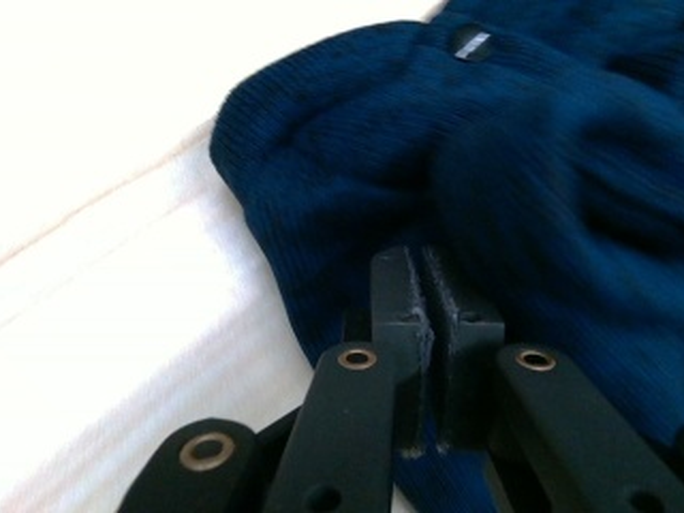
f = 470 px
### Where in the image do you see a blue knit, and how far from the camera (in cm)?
(x=522, y=204), 7.6 centimeters

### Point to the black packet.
black packet not visible

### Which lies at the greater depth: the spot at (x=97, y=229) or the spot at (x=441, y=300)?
the spot at (x=97, y=229)

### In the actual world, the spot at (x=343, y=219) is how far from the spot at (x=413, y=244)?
1.7 centimeters

